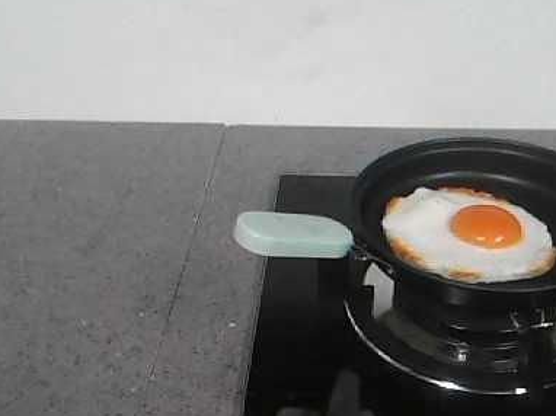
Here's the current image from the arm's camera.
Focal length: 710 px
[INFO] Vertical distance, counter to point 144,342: 0 millimetres
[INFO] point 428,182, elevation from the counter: 70 millimetres
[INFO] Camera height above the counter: 320 millimetres
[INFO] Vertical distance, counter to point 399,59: 64 millimetres
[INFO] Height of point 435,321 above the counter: 27 millimetres
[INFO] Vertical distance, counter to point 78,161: 0 millimetres
